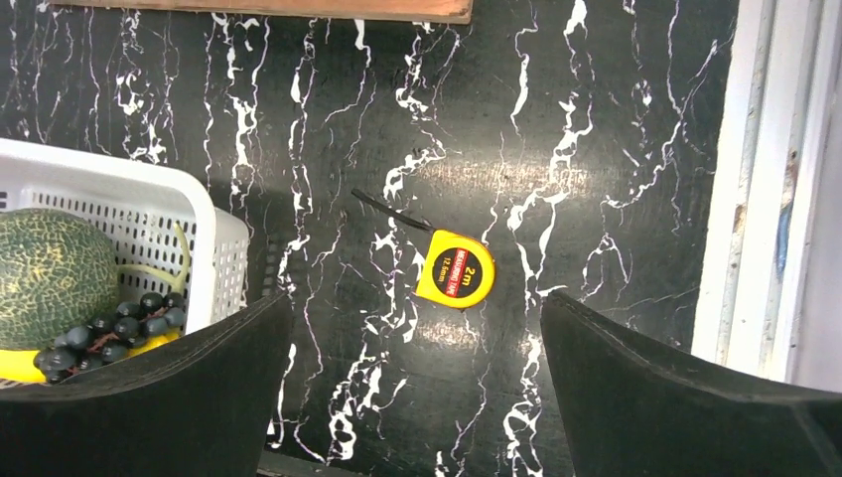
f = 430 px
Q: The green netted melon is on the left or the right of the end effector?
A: left
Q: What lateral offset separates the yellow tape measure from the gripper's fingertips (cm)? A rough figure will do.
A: 3 centimetres to the right
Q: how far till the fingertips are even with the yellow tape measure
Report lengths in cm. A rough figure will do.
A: 12 centimetres
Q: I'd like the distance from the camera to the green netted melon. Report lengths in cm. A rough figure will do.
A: 34 centimetres
